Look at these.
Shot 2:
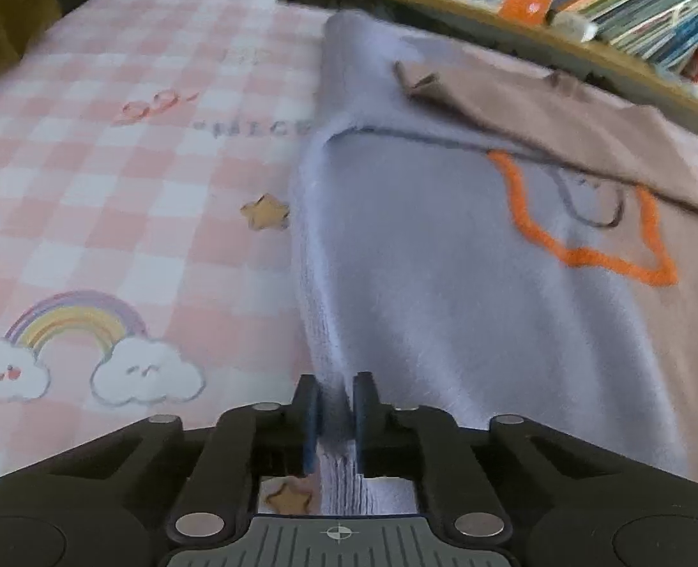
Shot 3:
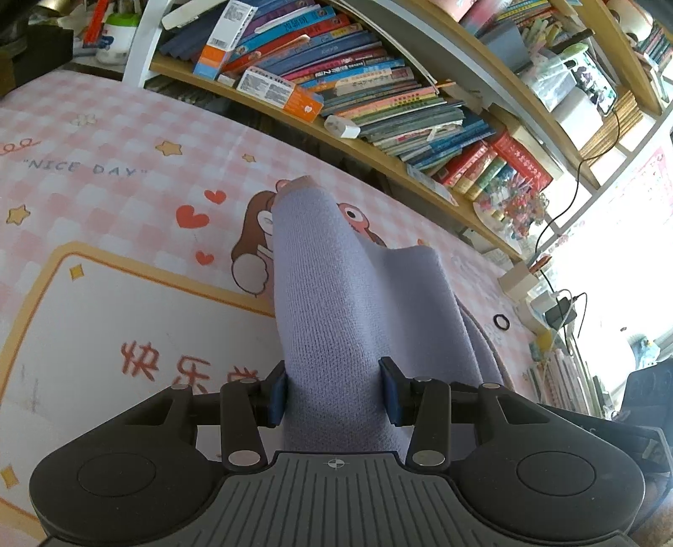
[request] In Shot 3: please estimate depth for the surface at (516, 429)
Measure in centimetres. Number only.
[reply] 6.4
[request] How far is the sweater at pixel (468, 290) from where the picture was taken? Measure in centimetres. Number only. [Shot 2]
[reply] 21.0
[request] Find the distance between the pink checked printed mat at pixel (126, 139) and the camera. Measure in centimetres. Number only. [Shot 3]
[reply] 27.6
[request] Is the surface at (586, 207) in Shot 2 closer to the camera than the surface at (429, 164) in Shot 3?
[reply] Yes.
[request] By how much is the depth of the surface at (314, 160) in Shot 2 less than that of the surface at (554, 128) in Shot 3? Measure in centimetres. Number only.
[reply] 18.5
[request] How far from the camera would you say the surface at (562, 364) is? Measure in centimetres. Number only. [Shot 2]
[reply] 19.9
